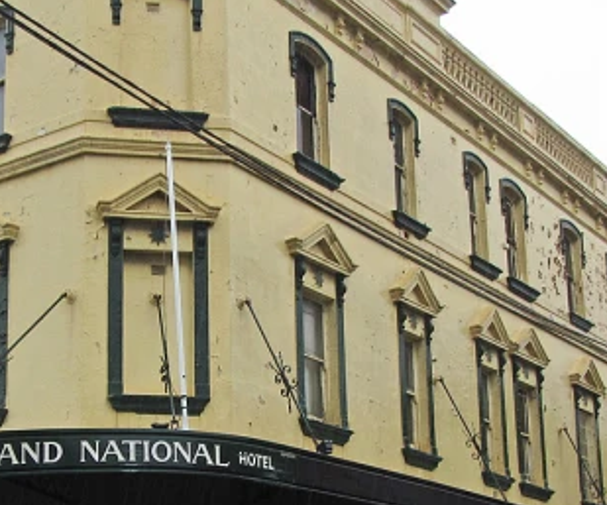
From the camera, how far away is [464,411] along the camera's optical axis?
21817 millimetres

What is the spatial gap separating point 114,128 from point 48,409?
363cm

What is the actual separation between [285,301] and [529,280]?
926 centimetres

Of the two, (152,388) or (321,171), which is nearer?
(152,388)

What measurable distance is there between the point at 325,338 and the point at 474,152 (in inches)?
279

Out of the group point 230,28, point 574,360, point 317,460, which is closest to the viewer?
point 317,460

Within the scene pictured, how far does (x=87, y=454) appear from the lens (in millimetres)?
13394

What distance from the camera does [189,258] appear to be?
54.1 feet

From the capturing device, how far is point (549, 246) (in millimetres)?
26842

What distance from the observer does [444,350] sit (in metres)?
21.6

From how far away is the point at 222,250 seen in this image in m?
16.5

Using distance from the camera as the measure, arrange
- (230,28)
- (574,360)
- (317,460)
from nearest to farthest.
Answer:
1. (317,460)
2. (230,28)
3. (574,360)

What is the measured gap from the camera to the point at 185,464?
13.6 metres

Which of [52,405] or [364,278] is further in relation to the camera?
[364,278]

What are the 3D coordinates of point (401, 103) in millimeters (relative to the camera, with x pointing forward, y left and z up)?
(21898, -1537, 2350)

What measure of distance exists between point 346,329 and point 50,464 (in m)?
6.28

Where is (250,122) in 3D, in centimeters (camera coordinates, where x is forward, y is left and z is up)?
(1767, 69, 167)

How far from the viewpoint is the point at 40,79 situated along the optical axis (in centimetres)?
1751

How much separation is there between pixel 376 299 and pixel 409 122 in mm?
3648

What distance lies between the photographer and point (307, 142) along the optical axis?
19.3m

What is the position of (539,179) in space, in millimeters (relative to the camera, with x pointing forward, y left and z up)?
(26881, -4537, 1382)

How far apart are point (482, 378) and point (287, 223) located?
630 cm

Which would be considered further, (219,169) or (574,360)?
(574,360)
